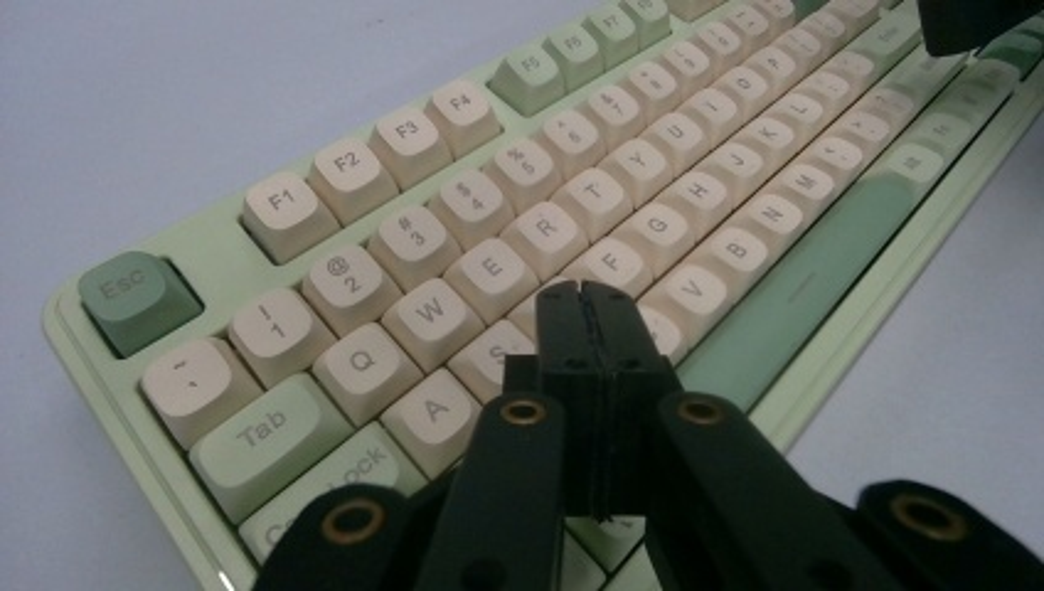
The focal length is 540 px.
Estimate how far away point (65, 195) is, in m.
0.177
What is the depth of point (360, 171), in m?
0.138
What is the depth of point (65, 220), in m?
0.172
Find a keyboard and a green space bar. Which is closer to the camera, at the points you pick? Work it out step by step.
Keyboard: pixel (730, 156), depth ≈ 16.0 cm
Green space bar: pixel (730, 368), depth ≈ 12.4 cm
Depths: 12.4 < 16.0
Closer: green space bar
